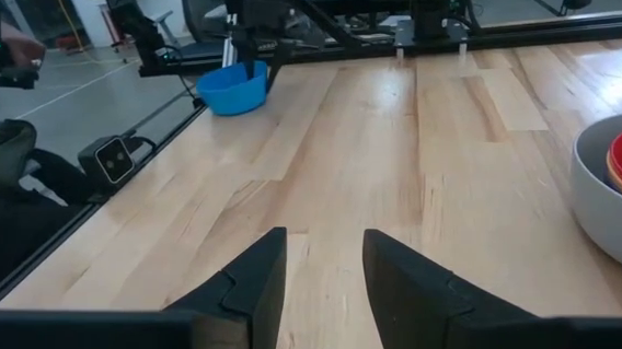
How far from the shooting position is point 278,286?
0.084 meters

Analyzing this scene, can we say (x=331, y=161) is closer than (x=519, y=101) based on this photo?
Yes

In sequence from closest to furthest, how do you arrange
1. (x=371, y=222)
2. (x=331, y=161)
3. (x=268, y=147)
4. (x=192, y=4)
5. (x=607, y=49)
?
(x=371, y=222) → (x=331, y=161) → (x=268, y=147) → (x=607, y=49) → (x=192, y=4)

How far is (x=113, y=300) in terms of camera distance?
274mm

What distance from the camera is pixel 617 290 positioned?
23.3cm

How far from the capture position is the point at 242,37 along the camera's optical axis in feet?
1.741

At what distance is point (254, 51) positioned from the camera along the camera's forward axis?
554mm

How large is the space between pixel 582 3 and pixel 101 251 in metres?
1.302

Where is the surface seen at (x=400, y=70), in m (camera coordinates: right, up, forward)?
(0.149, 0.174, 0.601)

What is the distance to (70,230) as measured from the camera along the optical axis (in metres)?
0.355

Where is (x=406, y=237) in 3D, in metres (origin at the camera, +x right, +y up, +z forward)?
(0.078, -0.052, 0.290)

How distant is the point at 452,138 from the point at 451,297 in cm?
36.9

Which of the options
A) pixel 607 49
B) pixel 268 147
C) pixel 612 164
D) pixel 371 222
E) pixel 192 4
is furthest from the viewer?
pixel 192 4

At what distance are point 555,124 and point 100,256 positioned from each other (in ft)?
1.612

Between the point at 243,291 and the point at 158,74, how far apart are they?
2.803 ft

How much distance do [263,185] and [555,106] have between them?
36.0 cm

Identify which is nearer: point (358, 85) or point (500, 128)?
point (500, 128)

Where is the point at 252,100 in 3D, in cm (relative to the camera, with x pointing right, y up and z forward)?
(-8.9, 11.2, 53.5)

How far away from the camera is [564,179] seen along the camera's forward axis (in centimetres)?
32.3

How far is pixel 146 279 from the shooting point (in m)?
0.288

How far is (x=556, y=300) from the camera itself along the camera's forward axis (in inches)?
9.14

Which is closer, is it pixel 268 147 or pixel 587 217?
pixel 587 217

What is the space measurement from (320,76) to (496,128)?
1.066 feet
